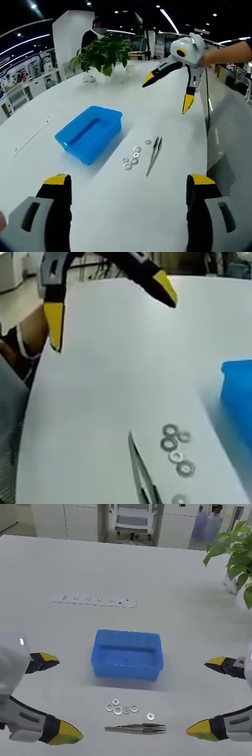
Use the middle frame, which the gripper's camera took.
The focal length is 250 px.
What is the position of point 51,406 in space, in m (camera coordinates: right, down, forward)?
(-0.104, 0.034, 0.331)

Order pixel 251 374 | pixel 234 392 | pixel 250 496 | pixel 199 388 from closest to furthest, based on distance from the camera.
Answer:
pixel 250 496
pixel 234 392
pixel 251 374
pixel 199 388

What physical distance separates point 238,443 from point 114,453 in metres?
0.139

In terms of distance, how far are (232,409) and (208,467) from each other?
8.5 cm

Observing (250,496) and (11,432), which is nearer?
(250,496)

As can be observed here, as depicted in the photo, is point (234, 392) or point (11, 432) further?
point (11, 432)

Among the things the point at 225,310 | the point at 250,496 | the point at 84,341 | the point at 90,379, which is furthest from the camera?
the point at 225,310

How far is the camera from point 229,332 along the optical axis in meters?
0.463

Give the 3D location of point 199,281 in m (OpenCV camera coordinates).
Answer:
(0.217, -0.323, 0.767)

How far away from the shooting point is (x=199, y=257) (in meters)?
2.260

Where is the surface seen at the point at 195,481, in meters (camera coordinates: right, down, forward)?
(0.064, 0.101, 0.220)

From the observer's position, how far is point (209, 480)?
0.219 metres

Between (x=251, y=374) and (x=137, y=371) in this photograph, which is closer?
(x=251, y=374)

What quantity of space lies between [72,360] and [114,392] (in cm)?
11.8

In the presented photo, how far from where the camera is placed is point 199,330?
47.3 centimetres

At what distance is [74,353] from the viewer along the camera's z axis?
0.435 m

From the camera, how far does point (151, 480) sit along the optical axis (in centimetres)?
22.9

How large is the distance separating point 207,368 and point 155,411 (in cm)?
12.2

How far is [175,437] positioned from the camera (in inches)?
10.58

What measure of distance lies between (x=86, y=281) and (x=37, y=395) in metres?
0.571

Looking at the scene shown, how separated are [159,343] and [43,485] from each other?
11.80 inches

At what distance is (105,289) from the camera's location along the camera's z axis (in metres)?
0.723

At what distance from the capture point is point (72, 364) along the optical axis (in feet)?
1.332
